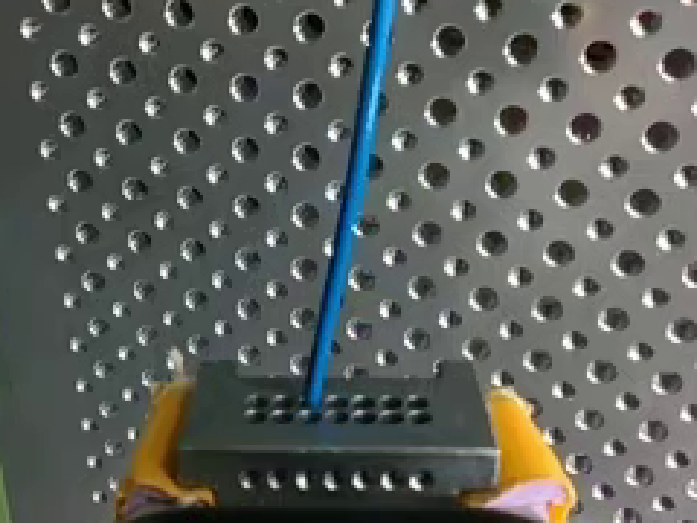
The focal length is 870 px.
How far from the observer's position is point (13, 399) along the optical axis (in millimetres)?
358

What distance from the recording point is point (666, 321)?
271 millimetres

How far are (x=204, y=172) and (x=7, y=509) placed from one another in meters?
0.211

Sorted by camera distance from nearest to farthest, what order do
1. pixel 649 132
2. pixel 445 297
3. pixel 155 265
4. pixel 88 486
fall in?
pixel 649 132 < pixel 445 297 < pixel 155 265 < pixel 88 486

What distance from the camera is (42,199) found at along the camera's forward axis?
1.000ft

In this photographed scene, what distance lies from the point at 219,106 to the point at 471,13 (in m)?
0.082

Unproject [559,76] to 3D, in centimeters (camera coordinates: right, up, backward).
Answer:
(5.8, 5.0, -24.3)

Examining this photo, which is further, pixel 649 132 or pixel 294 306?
pixel 294 306

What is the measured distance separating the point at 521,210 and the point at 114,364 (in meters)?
0.168

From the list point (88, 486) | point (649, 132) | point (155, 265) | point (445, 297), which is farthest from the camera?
point (88, 486)

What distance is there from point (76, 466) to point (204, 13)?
0.208 m

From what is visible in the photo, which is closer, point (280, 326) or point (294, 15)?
point (294, 15)

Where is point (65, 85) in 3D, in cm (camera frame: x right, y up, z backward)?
(-9.1, 5.6, -28.1)

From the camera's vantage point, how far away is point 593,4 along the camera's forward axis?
0.233 meters

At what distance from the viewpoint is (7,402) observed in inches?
14.17

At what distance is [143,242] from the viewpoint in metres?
0.307

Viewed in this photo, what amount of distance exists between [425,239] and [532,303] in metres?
0.040

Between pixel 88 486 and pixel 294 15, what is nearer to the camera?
pixel 294 15

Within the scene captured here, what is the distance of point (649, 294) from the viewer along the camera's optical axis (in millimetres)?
270

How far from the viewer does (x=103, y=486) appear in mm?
371

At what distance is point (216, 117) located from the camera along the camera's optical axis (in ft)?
0.905

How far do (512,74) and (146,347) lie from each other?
168mm

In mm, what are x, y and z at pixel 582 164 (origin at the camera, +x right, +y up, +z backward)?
(67, 28, -253)
